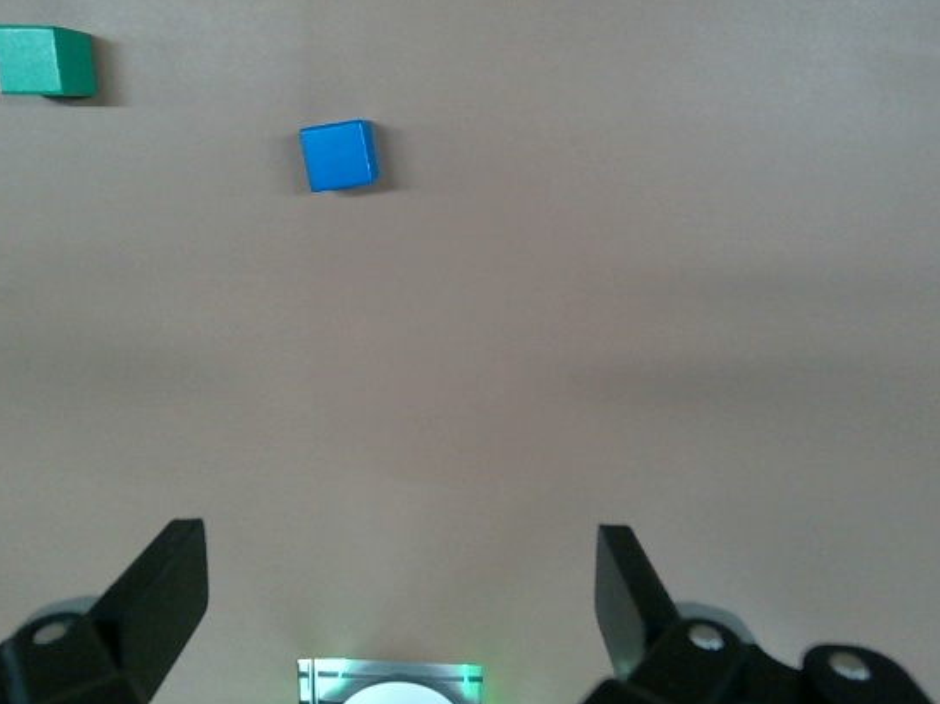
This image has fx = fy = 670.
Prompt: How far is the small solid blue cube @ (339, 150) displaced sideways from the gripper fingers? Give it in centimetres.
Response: Left by 7.4 centimetres.

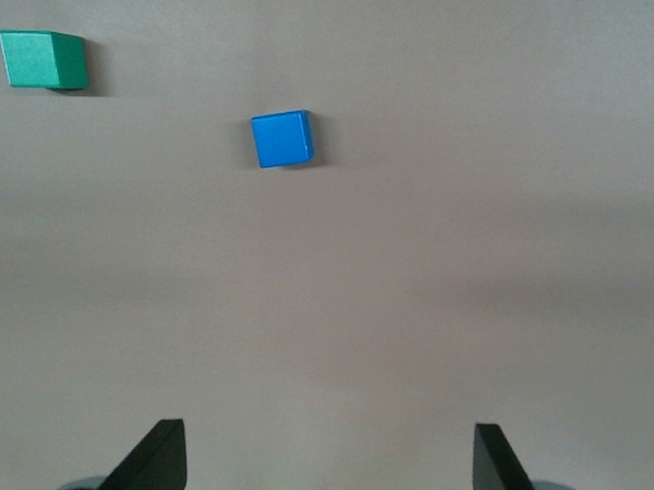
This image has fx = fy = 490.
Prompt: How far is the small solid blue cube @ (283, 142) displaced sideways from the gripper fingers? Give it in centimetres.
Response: Left by 6.8 centimetres.

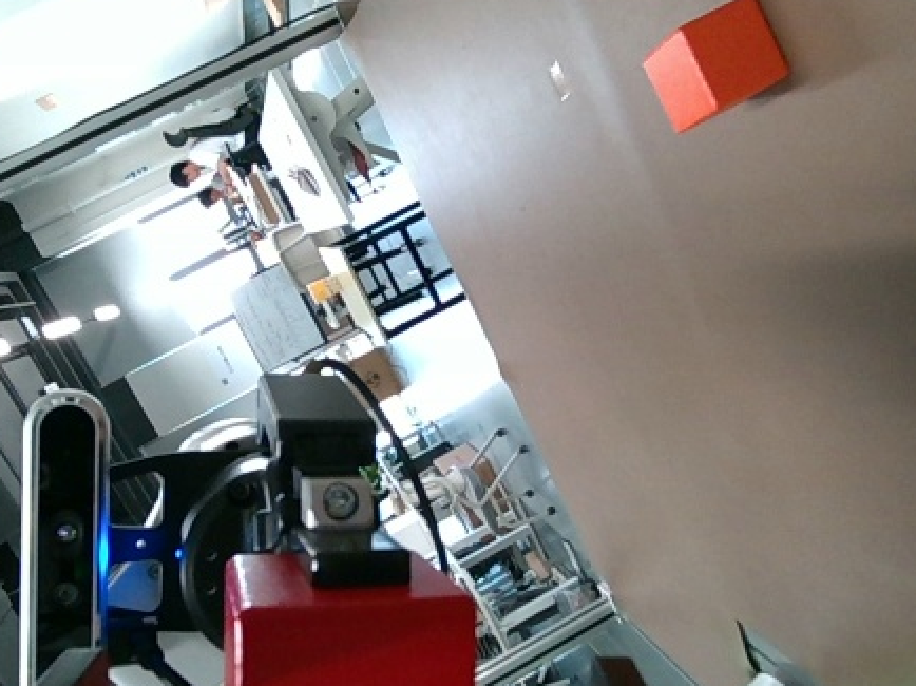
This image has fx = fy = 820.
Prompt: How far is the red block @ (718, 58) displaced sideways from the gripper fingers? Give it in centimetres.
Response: Right by 17.5 centimetres.

